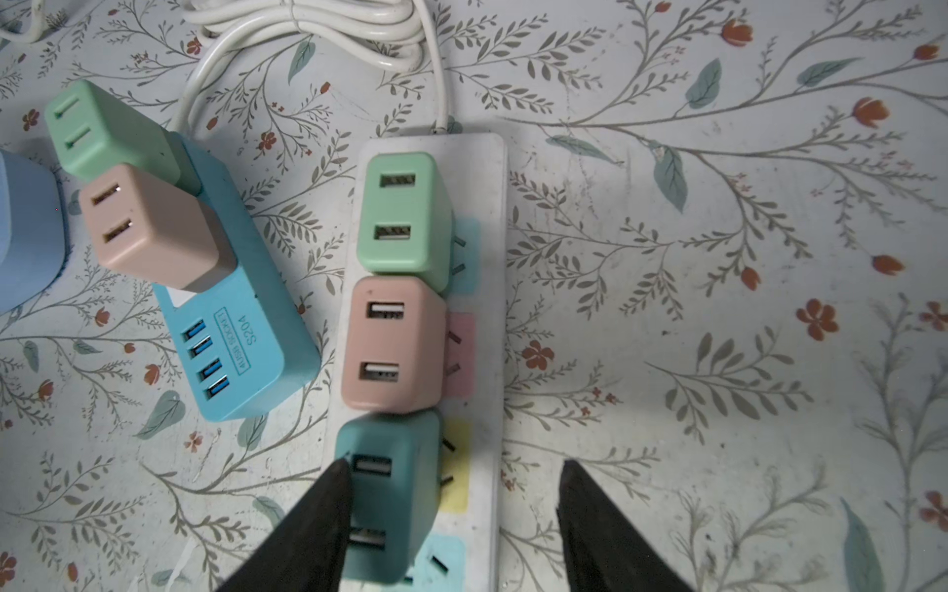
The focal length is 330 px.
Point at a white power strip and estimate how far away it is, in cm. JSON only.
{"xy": [493, 307], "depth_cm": 14.7}
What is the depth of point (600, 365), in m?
0.164
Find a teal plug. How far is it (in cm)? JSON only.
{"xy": [390, 492], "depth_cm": 9.6}
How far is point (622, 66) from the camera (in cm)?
19.2
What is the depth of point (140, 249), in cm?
12.9
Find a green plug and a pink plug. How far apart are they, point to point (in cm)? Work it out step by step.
Green plug: pixel (400, 215), depth ≈ 11.1 cm
Pink plug: pixel (393, 343), depth ≈ 10.3 cm
Gap in the image plane ≈ 3.9 cm
Depth gap = 11.1 - 10.3 = 0.8 cm
Total distance = sqrt(gap in the image plane^2 + depth gap^2) = sqrt(3.9^2 + 0.8^2) = 4.0 cm
